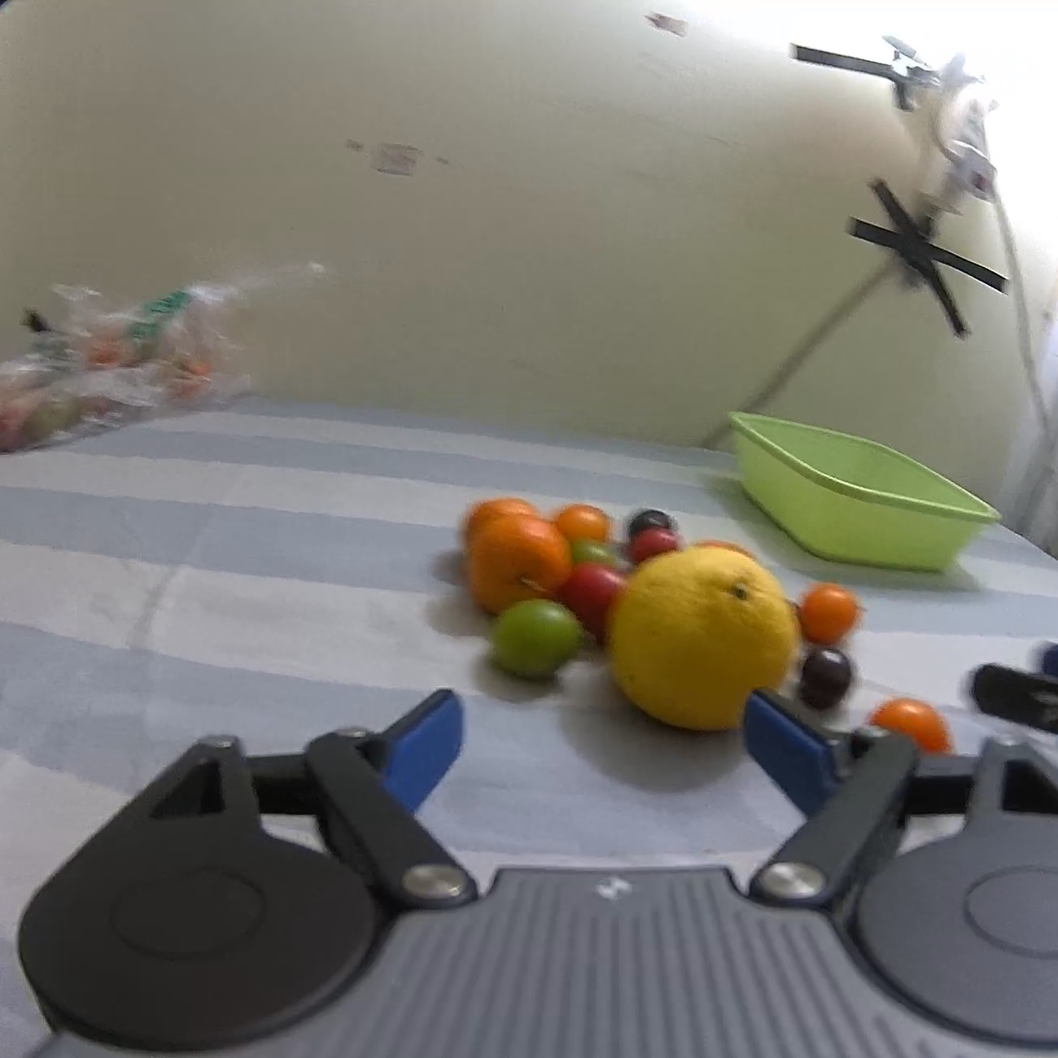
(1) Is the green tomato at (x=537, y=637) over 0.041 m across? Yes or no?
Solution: No.
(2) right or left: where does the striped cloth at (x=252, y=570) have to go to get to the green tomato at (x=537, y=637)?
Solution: right
